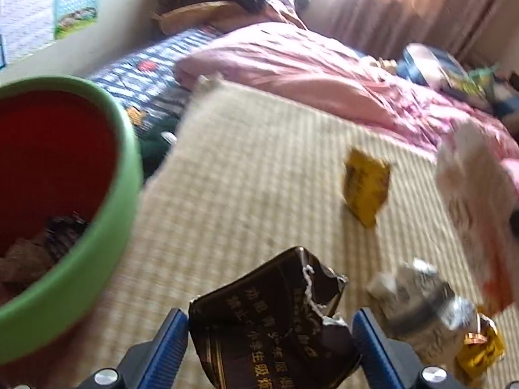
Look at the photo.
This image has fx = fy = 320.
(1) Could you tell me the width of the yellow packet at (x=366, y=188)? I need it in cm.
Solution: approx. 4.2 cm
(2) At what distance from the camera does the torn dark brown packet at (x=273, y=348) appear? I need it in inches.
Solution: approx. 4.0 in
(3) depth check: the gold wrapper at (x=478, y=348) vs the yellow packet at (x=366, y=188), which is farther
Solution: the yellow packet
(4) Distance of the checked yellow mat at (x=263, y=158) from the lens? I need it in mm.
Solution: approx. 287 mm
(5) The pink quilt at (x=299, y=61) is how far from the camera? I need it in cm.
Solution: approx. 97.0 cm
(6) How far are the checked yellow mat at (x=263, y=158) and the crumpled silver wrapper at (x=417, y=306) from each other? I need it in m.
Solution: approx. 0.185 m
